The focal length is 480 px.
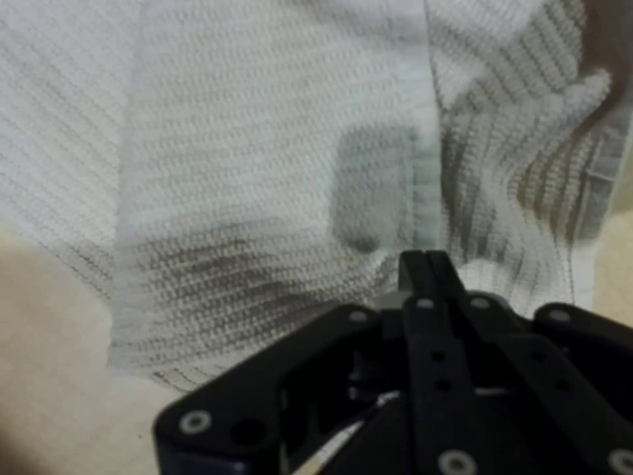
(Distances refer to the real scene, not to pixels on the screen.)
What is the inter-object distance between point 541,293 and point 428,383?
0.357 ft

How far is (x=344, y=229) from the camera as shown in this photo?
0.555 ft

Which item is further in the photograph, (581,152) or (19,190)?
(19,190)

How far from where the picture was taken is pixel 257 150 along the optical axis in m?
0.161

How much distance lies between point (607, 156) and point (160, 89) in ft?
0.463

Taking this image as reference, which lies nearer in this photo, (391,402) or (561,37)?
(391,402)

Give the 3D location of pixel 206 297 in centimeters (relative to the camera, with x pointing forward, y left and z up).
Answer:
(16.3, 3.6, -2.0)

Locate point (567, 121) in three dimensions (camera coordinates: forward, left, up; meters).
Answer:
(0.152, -0.081, 0.038)

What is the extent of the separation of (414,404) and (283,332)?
0.094 m

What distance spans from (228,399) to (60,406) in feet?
0.554

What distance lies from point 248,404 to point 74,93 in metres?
0.135

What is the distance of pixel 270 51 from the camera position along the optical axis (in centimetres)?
15.4

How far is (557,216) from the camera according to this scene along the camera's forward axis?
16.6cm

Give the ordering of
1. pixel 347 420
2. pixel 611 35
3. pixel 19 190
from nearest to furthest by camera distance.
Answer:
pixel 347 420 → pixel 611 35 → pixel 19 190

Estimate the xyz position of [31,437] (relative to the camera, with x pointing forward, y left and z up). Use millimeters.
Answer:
(229, 130, -92)

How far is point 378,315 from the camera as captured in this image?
12.1 centimetres

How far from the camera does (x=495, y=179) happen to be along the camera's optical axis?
159 millimetres

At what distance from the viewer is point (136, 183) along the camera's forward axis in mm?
160

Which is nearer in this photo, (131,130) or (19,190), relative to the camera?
(131,130)

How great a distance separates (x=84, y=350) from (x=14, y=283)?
0.039 meters

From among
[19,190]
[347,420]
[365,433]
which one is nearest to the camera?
[365,433]

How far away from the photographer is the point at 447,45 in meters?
0.151

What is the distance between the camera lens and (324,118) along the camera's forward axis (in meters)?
0.159
